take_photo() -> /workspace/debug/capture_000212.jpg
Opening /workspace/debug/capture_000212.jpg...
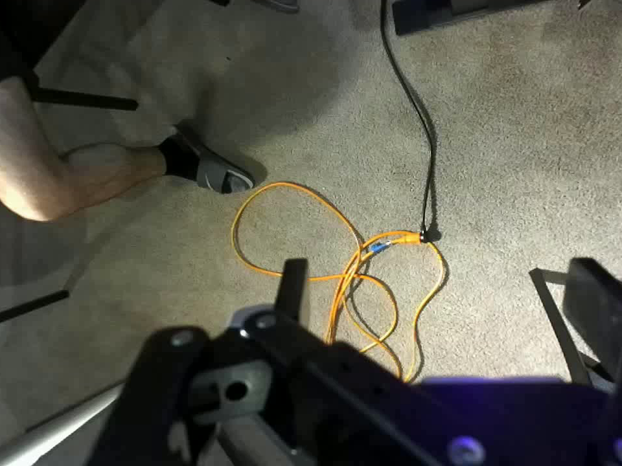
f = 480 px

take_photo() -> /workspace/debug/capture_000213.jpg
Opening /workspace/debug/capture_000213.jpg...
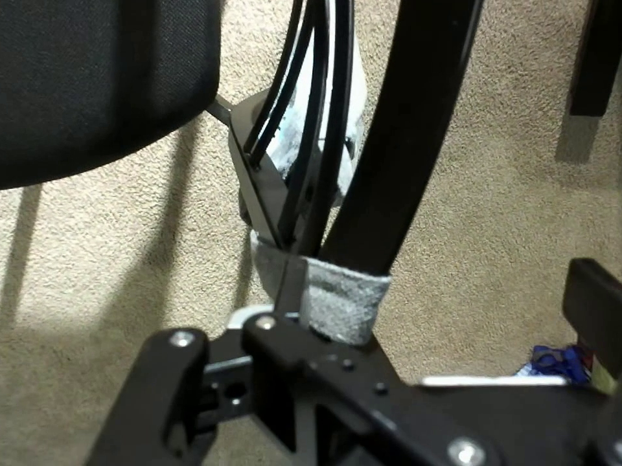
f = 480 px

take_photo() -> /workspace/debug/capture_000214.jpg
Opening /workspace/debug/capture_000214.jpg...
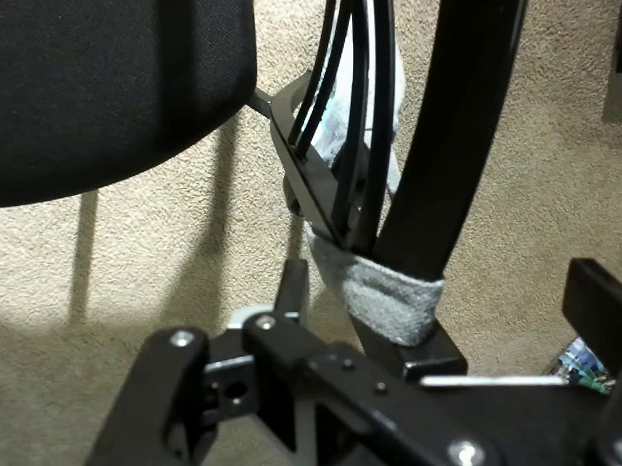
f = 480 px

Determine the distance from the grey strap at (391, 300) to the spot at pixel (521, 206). Approx. 3.4 feet
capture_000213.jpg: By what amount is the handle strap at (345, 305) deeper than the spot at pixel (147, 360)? Approx. 0.2 feet
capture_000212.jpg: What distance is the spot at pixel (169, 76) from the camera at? Approx. 4.7 feet
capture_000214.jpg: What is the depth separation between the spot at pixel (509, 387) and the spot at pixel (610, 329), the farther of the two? Approx. 0.1 feet
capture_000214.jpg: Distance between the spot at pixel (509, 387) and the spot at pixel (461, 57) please Approx. 0.4 feet
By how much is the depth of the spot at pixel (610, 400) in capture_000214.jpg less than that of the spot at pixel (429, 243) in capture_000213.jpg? 3.5 feet
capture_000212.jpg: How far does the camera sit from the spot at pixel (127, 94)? Approx. 4.9 feet
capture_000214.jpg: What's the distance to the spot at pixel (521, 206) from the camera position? Approx. 3.6 feet
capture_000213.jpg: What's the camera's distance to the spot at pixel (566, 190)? Approx. 3.6 feet
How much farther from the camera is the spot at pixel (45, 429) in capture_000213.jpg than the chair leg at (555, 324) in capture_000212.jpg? 1.0 feet
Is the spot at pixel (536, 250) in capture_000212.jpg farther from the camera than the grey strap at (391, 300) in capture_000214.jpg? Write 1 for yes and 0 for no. 1
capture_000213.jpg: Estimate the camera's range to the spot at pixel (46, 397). Approx. 4.0 feet
